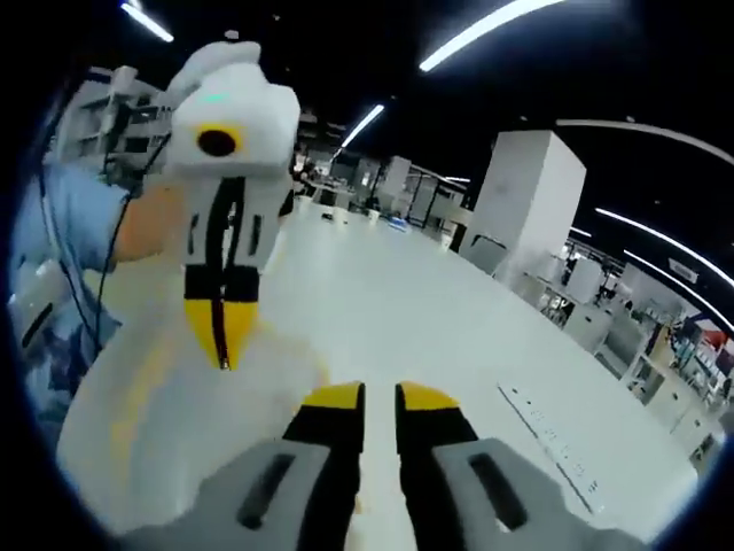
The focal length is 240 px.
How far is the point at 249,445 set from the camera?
147mm

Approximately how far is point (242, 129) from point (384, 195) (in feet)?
20.91

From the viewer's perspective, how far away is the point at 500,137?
9.414 ft

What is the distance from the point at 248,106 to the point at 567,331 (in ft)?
8.01

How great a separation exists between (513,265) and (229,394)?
2.96 m

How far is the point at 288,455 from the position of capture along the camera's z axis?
0.05 meters

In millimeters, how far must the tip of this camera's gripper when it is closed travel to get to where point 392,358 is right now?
224

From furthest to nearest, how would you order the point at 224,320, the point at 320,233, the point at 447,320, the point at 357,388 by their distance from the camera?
the point at 320,233 → the point at 447,320 → the point at 224,320 → the point at 357,388

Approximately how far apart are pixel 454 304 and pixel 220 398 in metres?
0.58

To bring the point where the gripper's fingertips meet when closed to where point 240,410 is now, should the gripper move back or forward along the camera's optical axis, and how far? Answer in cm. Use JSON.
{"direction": "forward", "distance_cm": 4.9}

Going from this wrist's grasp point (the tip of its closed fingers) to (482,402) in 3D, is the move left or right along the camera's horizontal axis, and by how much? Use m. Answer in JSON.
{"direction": "right", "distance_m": 0.136}

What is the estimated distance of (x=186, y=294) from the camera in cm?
11.2

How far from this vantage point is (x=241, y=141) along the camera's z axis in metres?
0.09

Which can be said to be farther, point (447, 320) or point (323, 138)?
point (323, 138)

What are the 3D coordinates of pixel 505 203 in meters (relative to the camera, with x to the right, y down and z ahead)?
(1.617, -0.969, 2.737)

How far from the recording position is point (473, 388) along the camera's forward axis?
1.050 feet

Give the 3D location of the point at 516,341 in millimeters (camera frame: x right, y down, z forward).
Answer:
(347, 161, 533)

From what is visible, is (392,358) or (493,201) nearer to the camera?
(392,358)

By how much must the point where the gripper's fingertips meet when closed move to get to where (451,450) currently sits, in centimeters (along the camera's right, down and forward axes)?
(0.8, -0.8, -7.5)

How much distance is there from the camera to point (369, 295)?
0.52 meters

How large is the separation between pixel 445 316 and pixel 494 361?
16.8 centimetres

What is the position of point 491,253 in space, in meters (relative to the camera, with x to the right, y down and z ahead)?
(0.811, -0.186, 1.634)

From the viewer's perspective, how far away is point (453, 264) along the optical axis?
3.771 ft

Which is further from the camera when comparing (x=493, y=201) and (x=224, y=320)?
(x=493, y=201)

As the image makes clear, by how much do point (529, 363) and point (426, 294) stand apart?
0.32m

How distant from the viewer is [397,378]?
0.993 feet

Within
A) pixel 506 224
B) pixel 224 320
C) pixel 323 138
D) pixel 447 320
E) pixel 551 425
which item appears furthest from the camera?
pixel 323 138
